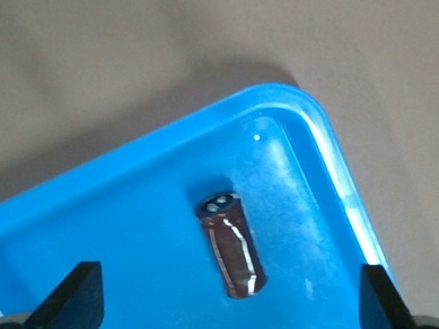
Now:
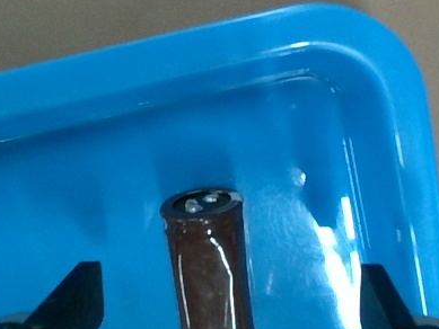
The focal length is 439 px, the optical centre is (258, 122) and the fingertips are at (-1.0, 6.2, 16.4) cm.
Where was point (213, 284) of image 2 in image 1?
[235, 248]
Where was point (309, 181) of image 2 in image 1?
[277, 177]
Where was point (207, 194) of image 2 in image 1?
[218, 198]
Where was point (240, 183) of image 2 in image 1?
[236, 186]
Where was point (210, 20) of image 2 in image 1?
[194, 109]
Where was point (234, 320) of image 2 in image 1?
[251, 265]
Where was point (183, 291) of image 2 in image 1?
[218, 256]
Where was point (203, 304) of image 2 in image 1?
[231, 260]
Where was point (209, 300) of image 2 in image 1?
[234, 257]
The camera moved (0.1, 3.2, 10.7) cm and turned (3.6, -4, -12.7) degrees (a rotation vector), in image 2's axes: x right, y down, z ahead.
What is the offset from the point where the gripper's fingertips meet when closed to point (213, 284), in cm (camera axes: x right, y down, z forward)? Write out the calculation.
In image 1: (235, 248)
Lens distortion: small, but there's too little parallax to triangulate reliably
Estimated depth ≈ 15.0 cm
Right of the camera = (x - centre x) × depth / focal length = (213 - 258) × 15.0 / 439 = -1.5 cm
Down from the camera = (y - centre y) × depth / focal length = (284 - 122) × 15.0 / 439 = 5.5 cm
From the fingertips = (right, down, depth) - fingertips = (-1.5, 5.5, 15.0) - (-1.0, 6.2, 16.4) = (-0.5, -0.7, -1.4) cm
Is that point where the fingertips would close? yes
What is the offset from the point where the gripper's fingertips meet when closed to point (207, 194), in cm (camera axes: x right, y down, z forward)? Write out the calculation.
In image 1: (218, 198)
Lens distortion: small, but there's too little parallax to triangulate reliably
Estimated depth ≈ 16.4 cm
Right of the camera = (x - centre x) × depth / focal length = (207 - 258) × 16.4 / 439 = -1.9 cm
Down from the camera = (y - centre y) × depth / focal length = (194 - 122) × 16.4 / 439 = 2.7 cm
From the fingertips = (right, down, depth) - fingertips = (-1.9, 2.7, 16.4) - (-1.0, 6.2, 16.4) = (-0.9, -3.5, 0.0) cm
Is that point where the fingertips would close? no
